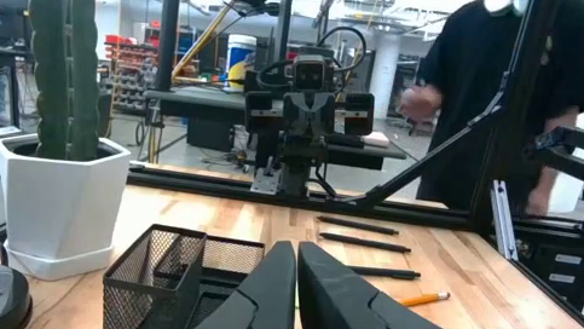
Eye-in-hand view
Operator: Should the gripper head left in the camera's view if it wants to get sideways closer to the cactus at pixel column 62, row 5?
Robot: yes
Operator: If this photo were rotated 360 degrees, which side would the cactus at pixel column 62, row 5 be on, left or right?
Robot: left
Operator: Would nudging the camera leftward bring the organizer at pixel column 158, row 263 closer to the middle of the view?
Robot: yes
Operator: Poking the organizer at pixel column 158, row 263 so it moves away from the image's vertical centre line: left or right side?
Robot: right
